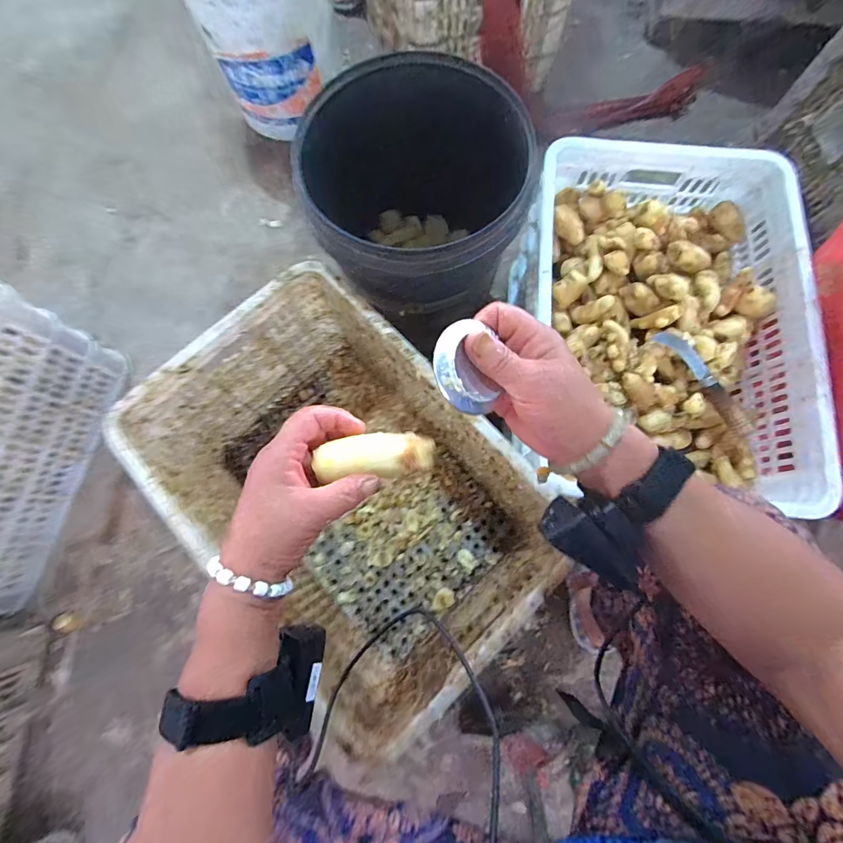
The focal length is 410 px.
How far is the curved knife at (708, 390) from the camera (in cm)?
56.8
